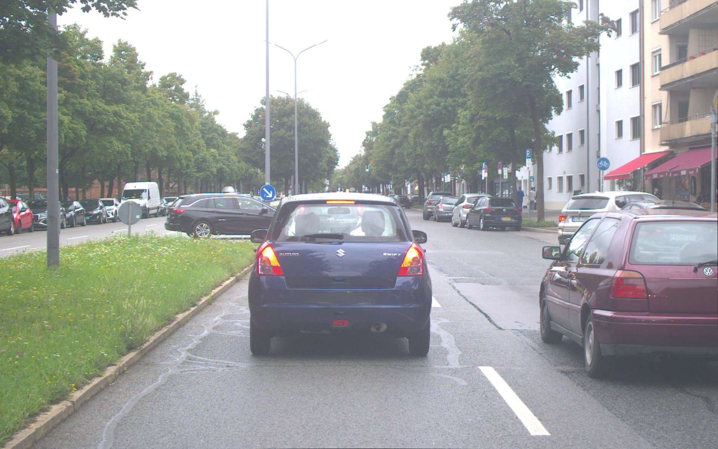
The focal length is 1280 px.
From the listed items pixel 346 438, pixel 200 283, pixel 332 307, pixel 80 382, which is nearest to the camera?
pixel 346 438

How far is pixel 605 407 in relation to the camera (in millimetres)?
9371

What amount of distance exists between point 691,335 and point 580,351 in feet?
9.65

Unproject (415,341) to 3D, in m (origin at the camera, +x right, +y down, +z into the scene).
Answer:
(0.53, 1.09, 11.54)

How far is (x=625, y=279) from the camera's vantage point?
31.8ft

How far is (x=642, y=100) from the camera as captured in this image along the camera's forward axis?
71.0 meters

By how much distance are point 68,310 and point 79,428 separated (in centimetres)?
604

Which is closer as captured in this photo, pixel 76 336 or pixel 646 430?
pixel 646 430

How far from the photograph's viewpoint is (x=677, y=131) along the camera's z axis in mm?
61943

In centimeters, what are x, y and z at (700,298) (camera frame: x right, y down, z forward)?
(245, 56, 910)

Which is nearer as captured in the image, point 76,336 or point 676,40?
point 76,336

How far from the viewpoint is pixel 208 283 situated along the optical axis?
17.3 m

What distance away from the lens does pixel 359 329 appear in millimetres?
11161

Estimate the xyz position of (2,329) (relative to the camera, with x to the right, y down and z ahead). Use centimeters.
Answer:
(-340, 105, 1231)

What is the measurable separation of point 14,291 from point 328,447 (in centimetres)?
949

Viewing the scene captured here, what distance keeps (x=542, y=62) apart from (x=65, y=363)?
45.4 metres

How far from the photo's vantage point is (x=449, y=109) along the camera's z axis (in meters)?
79.3

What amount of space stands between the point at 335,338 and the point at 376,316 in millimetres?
828

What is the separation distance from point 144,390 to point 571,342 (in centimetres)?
439

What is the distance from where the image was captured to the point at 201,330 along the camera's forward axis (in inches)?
557

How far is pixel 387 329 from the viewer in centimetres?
1135

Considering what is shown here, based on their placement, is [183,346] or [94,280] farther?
[94,280]

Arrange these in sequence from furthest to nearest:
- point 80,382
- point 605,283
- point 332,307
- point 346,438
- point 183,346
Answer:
point 183,346 > point 332,307 > point 605,283 > point 80,382 > point 346,438
